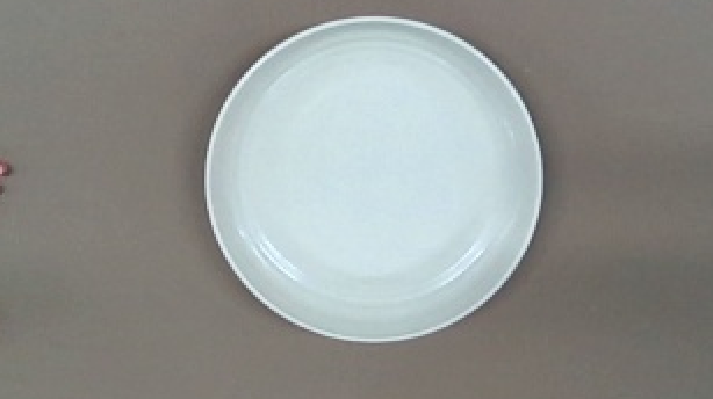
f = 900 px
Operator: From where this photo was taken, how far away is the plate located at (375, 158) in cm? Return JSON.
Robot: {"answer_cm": 54.8}
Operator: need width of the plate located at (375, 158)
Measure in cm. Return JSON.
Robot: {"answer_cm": 19.8}
